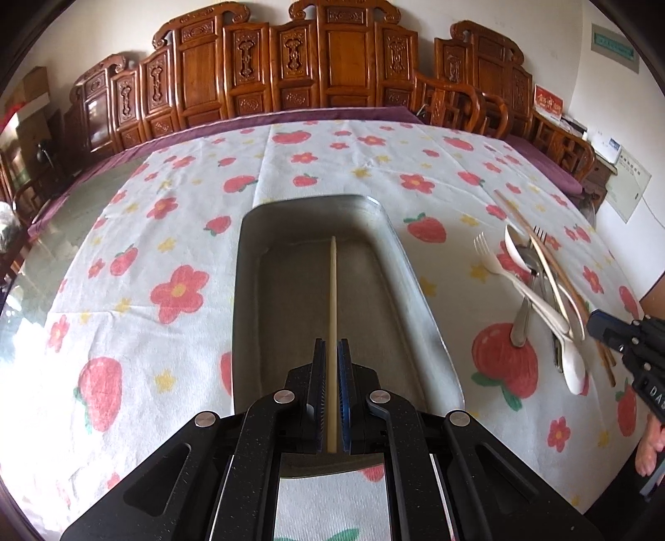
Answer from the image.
Tell me how far into the scene the spot at (294, 159) sits, measured from the camera.
It's 384 mm away.
Measure the straight-line distance from the spot at (284, 378) to the spot at (260, 185).
Looks like 270 mm.
I want to know how far the spot at (260, 199) is from the camera.
The depth is 311 mm.
The spot at (260, 199) is how far from the spot at (404, 265)?
Straight line: 218 mm.
What is the depth value of the spot at (260, 185)?
I'd estimate 334 mm.
